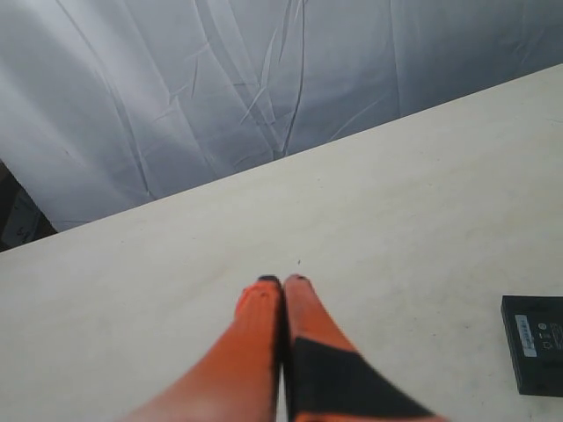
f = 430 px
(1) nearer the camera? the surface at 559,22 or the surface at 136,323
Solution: The surface at 136,323
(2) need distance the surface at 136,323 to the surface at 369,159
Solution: 0.404 m
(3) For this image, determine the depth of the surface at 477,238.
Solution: 0.507 m
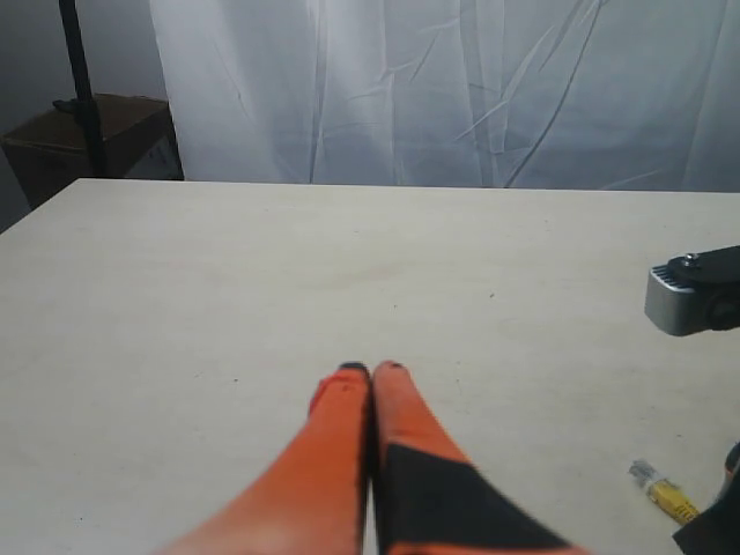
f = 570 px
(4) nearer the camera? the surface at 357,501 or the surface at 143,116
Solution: The surface at 357,501
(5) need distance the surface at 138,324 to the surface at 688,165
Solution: 0.744 m
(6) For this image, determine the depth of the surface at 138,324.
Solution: 0.461 m
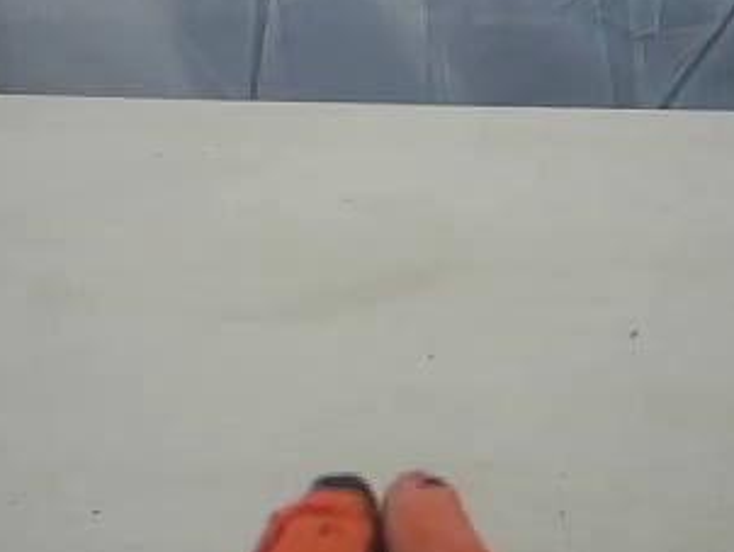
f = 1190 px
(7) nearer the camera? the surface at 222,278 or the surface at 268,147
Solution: The surface at 222,278
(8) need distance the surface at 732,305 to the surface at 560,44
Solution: 0.360 m
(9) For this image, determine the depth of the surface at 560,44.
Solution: 0.828 m
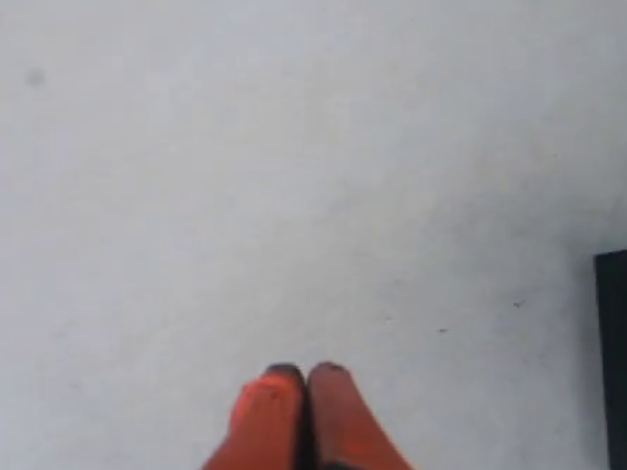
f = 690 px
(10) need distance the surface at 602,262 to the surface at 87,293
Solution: 0.201 m
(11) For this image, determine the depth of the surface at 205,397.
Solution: 0.258 m
